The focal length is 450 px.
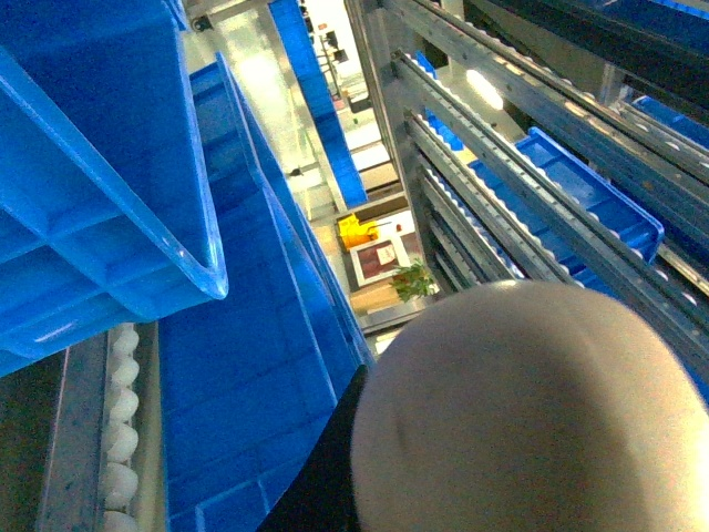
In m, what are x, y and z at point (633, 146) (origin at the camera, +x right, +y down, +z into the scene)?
(0.248, -0.119, 0.414)

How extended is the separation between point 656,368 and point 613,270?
54.7cm

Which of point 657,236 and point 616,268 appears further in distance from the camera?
point 657,236

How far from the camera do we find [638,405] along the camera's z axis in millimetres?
66

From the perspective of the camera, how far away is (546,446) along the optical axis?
0.212ft

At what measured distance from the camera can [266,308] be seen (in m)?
0.462

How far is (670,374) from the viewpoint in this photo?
0.070 metres

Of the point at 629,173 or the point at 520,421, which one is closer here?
the point at 520,421

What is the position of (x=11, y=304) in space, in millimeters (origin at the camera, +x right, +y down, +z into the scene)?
(-116, 10, 144)

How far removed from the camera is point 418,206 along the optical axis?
4.438 feet

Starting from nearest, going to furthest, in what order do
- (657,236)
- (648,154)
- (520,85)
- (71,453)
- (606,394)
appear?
(606,394) < (71,453) < (648,154) < (520,85) < (657,236)

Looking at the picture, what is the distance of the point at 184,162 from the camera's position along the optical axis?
23.7 centimetres

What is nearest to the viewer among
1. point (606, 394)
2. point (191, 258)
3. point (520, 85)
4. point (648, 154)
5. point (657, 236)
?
point (606, 394)

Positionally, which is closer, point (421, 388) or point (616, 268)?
point (421, 388)

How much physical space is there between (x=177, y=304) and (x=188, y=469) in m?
0.253

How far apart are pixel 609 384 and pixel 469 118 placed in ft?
2.612

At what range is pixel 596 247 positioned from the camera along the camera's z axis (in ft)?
1.864

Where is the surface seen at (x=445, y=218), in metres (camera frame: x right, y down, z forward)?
(0.214, -0.151, 1.211)

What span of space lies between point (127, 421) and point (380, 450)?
37.6 cm

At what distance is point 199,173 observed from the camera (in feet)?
0.769

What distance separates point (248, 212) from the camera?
1.874ft

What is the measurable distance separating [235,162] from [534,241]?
51.8 centimetres

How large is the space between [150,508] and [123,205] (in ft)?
1.083
